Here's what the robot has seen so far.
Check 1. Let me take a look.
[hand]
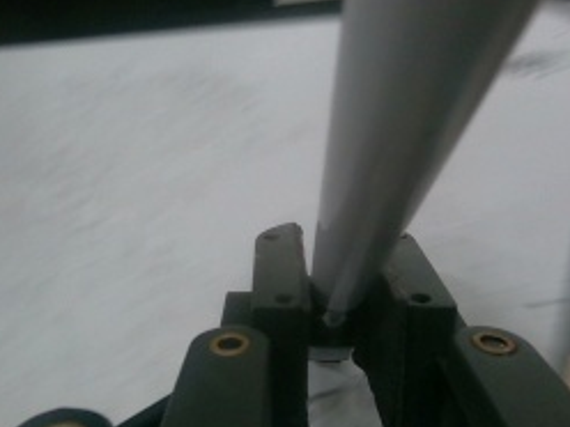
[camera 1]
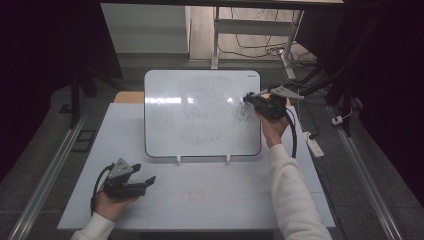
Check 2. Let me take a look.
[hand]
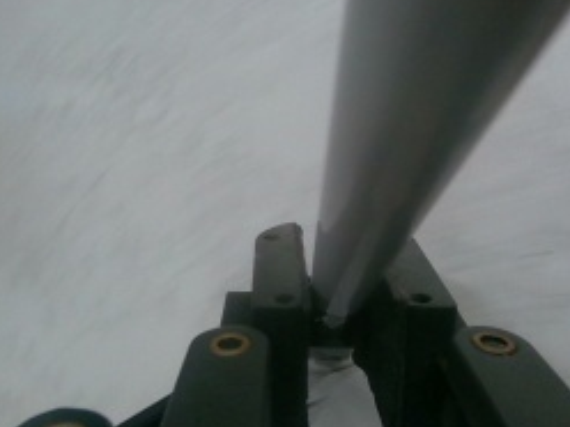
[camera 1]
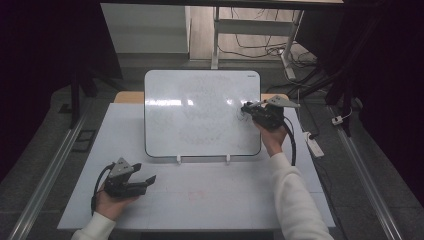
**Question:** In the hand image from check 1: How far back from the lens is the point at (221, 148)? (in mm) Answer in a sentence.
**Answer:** I'd estimate 168 mm.

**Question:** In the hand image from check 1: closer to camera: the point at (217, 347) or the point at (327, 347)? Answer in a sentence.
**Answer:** That's the point at (217, 347).

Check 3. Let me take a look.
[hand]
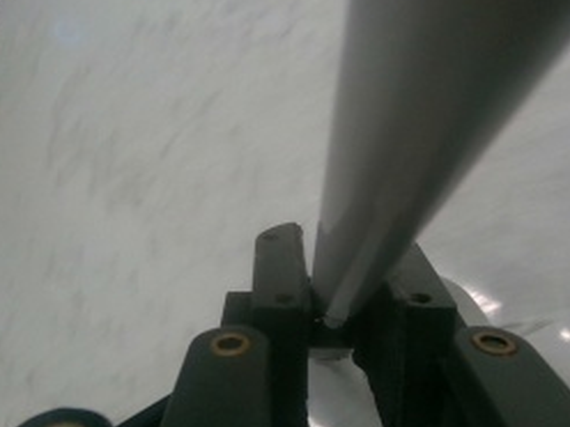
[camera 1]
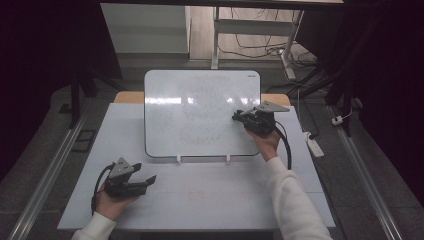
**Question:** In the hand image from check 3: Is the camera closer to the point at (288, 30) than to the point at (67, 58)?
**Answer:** yes

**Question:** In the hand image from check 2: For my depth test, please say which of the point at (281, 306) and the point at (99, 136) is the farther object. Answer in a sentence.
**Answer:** That's the point at (99, 136).

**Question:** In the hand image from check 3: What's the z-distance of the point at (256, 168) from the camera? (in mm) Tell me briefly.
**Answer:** Roughly 155 mm.

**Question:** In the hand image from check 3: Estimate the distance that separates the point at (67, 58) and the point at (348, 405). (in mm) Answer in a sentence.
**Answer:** The distance is about 213 mm.

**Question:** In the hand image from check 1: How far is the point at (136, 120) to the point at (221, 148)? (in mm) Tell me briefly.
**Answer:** roughly 49 mm

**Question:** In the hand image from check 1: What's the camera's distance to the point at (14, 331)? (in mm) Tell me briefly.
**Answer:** Somewhere near 187 mm.

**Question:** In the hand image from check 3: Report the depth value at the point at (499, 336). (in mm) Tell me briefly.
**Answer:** Depth: 72 mm.

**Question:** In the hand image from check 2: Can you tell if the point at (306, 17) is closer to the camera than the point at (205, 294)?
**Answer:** no

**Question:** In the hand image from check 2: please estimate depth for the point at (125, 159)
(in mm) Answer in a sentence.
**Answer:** The camera is 186 mm from the point at (125, 159).

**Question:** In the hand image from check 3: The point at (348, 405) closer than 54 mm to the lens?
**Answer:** no

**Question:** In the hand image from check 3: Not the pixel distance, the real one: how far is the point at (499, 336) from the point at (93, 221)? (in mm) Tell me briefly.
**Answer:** Somewhere around 156 mm.

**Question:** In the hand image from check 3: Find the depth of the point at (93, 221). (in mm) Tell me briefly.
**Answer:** About 187 mm from the camera.

